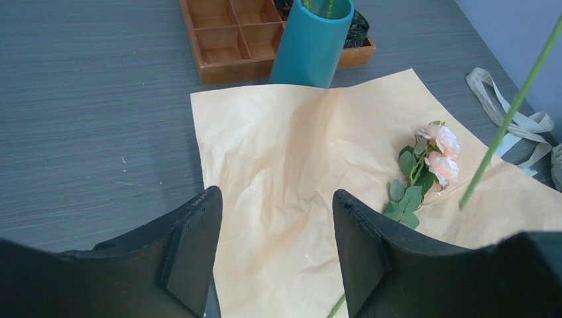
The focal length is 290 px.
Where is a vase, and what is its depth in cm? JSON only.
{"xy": [315, 34], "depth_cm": 32.9}
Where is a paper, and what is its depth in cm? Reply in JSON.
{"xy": [297, 142], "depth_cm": 39.9}
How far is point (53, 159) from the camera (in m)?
0.40
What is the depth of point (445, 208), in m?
0.48
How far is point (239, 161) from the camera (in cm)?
32.8
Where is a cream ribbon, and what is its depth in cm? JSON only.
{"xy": [537, 124], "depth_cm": 60.1}
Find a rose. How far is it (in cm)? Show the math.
Location: (436, 132)
Endpoints: (426, 126), (459, 150)
Span in pixels = sqrt((459 - 426)^2 + (150 - 126)^2) = 41 px
Real span ≈ 6.4 cm
Distance = focal length * real span / span in pixels = 290 * 6.4 / 41 = 45.3 cm
